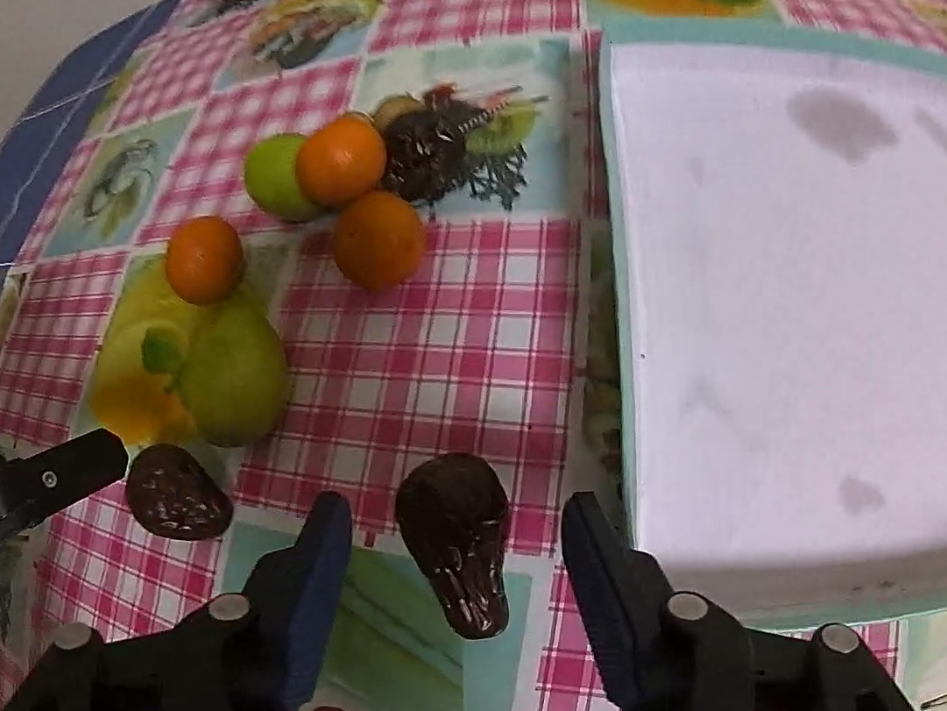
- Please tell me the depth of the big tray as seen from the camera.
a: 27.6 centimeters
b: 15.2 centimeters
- b
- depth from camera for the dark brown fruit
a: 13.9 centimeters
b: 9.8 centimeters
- a
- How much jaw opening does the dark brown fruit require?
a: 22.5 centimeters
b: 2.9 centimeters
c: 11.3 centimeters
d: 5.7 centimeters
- b
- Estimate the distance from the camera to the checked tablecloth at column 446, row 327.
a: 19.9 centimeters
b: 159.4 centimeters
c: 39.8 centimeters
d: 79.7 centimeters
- a
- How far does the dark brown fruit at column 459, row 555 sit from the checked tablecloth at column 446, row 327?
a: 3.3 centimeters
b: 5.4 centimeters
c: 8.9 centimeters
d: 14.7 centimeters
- c
